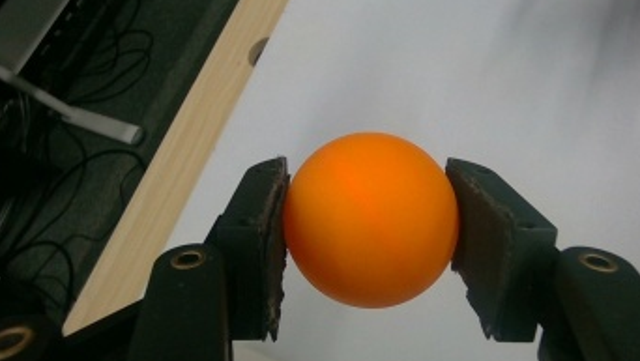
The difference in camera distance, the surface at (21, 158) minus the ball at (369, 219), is 1144 mm.
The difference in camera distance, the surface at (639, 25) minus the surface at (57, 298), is -928 mm.
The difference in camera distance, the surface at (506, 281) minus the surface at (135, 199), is -429 mm.
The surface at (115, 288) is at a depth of 458 mm.
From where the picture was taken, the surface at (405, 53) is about 433 mm away.
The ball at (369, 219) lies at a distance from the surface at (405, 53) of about 389 mm.
